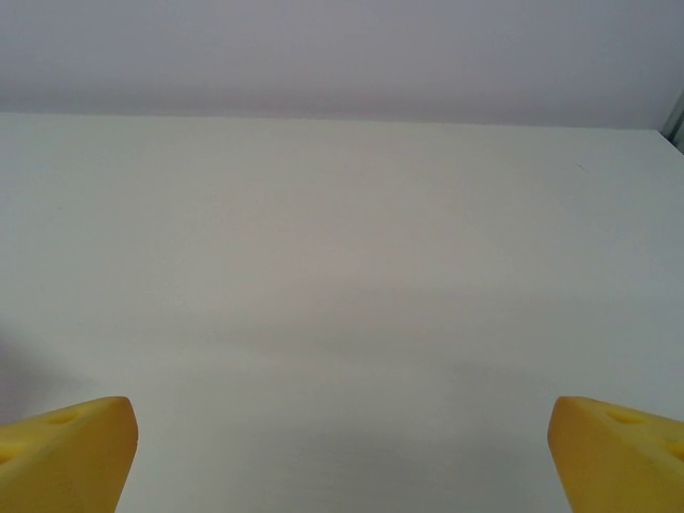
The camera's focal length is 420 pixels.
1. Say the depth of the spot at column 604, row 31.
about 38.9 centimeters
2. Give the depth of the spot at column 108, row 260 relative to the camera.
about 27.9 centimeters
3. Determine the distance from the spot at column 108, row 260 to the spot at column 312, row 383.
about 17.2 centimeters
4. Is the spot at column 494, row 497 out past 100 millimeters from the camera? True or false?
true
